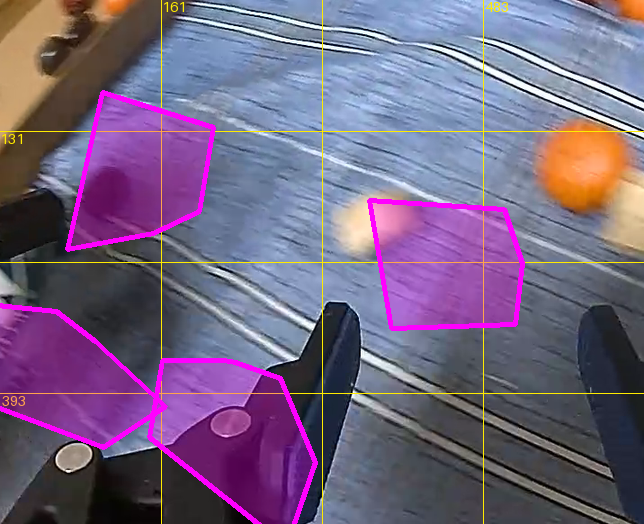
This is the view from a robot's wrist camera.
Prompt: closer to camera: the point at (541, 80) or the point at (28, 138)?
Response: The point at (541, 80)

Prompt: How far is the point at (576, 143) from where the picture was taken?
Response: 18 cm

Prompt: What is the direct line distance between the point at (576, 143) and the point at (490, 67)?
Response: 7 cm

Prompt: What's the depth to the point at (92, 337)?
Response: 23 cm

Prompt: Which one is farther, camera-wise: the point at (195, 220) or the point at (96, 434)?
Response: The point at (195, 220)

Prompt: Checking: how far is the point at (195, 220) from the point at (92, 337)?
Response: 7 cm

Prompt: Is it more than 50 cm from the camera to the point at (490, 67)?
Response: No

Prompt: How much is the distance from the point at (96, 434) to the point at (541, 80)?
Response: 25 cm

